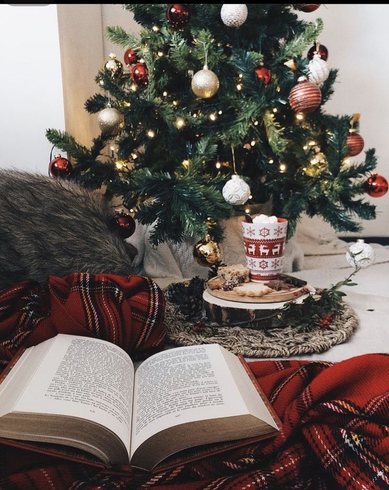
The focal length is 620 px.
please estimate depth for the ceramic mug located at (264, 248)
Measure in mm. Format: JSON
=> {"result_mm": 1245}
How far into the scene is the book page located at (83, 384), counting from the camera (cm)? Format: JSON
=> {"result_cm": 85.4}
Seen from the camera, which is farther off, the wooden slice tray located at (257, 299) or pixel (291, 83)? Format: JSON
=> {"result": "pixel (291, 83)"}
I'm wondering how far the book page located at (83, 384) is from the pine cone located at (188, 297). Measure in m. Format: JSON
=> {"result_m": 0.430}
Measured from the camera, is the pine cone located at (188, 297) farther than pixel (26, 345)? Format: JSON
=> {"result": true}
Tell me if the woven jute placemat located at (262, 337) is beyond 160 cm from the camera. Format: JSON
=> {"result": false}
